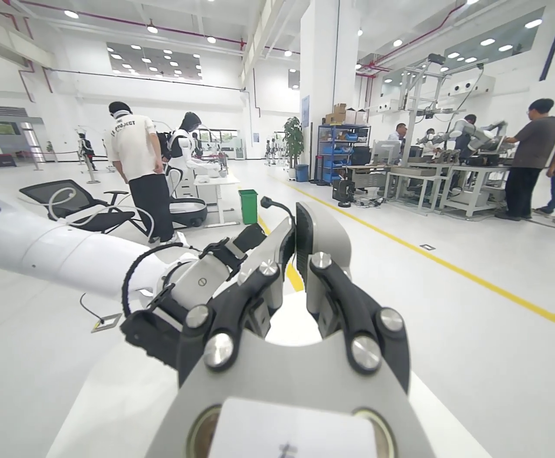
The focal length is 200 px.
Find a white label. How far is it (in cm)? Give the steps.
Pixel: (251, 428)
Opposite edges: (217, 427), (372, 427)
Apparent size = 372 − 217 = 155 px
True size ≈ 3.5 cm
Depth = focal length × true size ÷ apparent size = 200 × 3.5 ÷ 155 = 4.5 cm
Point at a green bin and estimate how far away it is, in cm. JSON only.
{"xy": [249, 202], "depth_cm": 271.6}
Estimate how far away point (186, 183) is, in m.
3.006
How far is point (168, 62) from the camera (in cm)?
603.4
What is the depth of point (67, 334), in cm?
117.2
